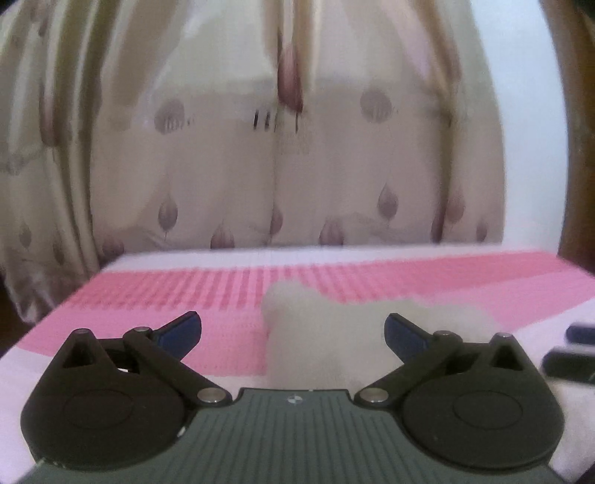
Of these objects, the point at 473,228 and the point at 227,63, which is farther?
the point at 473,228

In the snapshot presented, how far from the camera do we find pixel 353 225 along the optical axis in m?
0.640

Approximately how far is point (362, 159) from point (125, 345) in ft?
1.974

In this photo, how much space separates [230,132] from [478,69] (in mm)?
687

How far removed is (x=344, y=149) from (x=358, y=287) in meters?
0.312

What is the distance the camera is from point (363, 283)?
46.7cm

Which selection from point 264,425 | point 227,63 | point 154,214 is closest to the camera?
point 264,425

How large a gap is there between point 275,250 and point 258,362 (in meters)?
0.361

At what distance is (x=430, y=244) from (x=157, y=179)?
0.687 metres

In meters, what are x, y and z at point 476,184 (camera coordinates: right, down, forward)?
(0.482, -0.168, 0.608)

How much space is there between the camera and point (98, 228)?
0.523 m

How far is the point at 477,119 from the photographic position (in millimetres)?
553

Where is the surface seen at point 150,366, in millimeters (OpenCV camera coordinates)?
(-43, 36, 70)

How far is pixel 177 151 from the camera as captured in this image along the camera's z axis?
21.52 inches

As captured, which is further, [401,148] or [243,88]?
[401,148]

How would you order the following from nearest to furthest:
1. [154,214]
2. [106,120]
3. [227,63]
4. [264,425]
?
[264,425] → [106,120] → [227,63] → [154,214]

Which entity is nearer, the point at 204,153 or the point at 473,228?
the point at 204,153

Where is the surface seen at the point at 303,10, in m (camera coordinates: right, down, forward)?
(0.018, -0.488, 0.417)

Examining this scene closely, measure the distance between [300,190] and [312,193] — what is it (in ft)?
0.093

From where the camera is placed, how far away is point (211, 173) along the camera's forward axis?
0.574 meters

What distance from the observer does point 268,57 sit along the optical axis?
497mm

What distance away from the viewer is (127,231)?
22.33 inches

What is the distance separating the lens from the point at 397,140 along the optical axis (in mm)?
582
